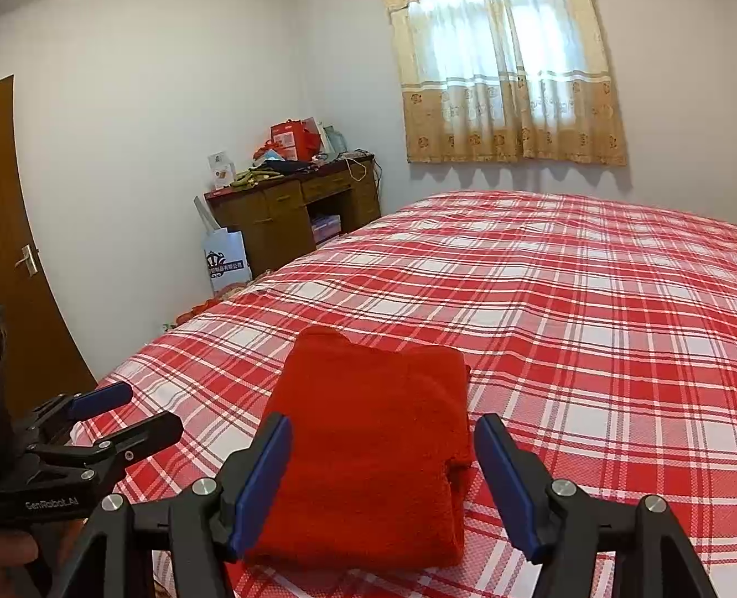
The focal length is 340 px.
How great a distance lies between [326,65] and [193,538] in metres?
3.062

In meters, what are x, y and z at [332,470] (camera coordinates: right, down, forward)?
(-0.026, 0.118, 0.213)

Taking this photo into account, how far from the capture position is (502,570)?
0.519ft

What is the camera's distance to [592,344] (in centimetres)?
35.3

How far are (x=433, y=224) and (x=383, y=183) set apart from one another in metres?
1.798

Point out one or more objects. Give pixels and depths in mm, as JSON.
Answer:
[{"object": "red plaid bedspread", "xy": [626, 336], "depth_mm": 349}]

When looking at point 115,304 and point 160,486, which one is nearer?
point 160,486

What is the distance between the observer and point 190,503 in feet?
0.208

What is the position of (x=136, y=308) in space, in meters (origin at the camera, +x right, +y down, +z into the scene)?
(-1.389, 0.021, 1.694)

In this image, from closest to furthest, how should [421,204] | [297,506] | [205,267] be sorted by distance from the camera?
[297,506] → [421,204] → [205,267]

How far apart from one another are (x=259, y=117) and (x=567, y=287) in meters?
2.467

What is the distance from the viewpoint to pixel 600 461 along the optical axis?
21.1 centimetres

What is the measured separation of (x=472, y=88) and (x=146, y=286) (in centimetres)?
237.1

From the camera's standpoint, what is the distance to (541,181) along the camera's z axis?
1.910 metres

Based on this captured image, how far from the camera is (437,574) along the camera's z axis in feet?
0.553

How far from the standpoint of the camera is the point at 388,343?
0.446m

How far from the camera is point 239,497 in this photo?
0.069 metres

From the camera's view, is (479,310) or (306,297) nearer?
(479,310)
